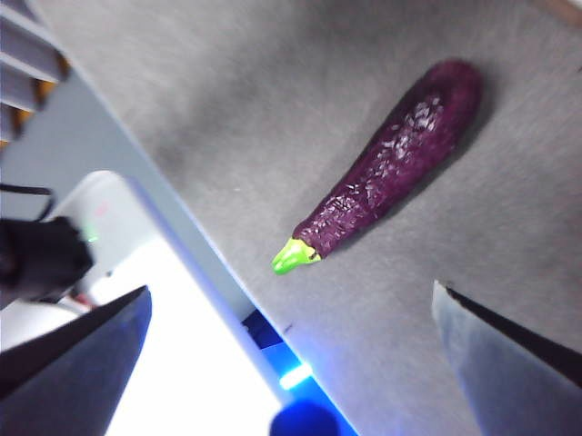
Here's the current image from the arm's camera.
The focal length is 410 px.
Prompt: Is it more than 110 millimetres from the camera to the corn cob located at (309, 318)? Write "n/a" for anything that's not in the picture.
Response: n/a

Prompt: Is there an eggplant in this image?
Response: yes

